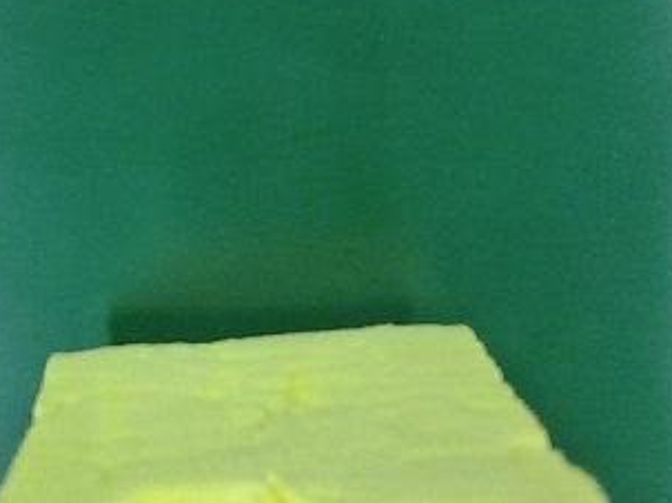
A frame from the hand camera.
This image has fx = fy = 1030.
Along the camera's viewing axis, the spot at pixel x=648, y=293 is 16.6 cm out.
Along the camera's viewing axis, the spot at pixel x=502, y=67 is 15.6 cm out.
Along the camera's viewing axis, the spot at pixel x=533, y=340 is 16.6 cm out.
